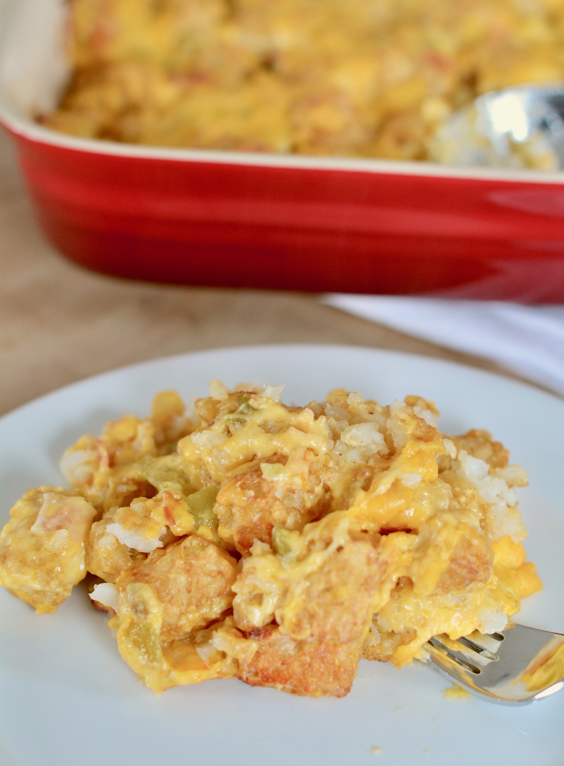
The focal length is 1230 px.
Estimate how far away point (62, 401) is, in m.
0.392
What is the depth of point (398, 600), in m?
0.309
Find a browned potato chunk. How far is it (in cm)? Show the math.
Position in the image: (301, 665)
Opposite edges: (239, 660), (356, 669)
Apparent size = sqrt((356 - 239)^2 + (669 - 660)^2) = 117 px
Physical size ≈ 2.9 cm
Distance = focal length * physical size / apparent size = 1230 * 2.9 / 117 = 30.5 cm
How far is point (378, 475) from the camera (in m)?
0.307
